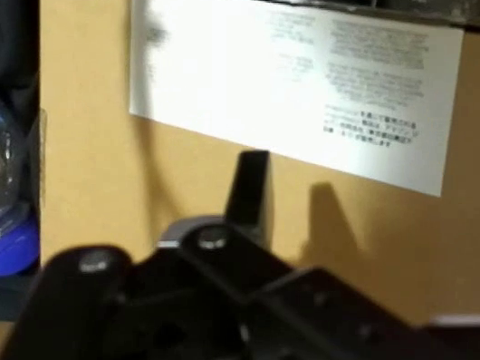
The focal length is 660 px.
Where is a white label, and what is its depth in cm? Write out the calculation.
Location: (313, 83)
Edges: (278, 153), (299, 8)
Apparent size = sqrt((299 - 278)^2 + (153 - 8)^2) = 147 px
True size ≈ 4.7 cm
Depth = focal length * true size / apparent size = 660 * 4.7 / 147 = 21.1 cm
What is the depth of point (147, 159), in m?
0.236
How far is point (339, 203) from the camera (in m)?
0.208
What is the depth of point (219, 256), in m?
0.110
